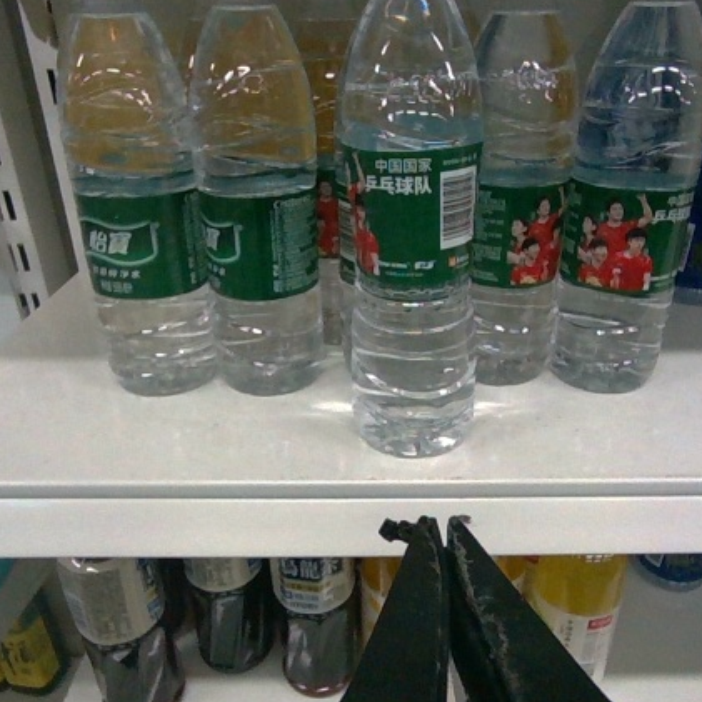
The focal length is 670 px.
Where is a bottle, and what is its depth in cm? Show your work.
Pixel: (644, 124)
Edge pixels: (574, 169), (692, 191)
Size in the image = sqrt((692 - 574)^2 + (191 - 169)^2) = 120 px
Actual size ≈ 5.8 cm
Distance from the camera = focal length * actual size / size in the image = 670 * 5.8 / 120 = 32.4 cm
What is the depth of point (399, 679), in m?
0.07
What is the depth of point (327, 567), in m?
0.47
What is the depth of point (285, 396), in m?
0.38
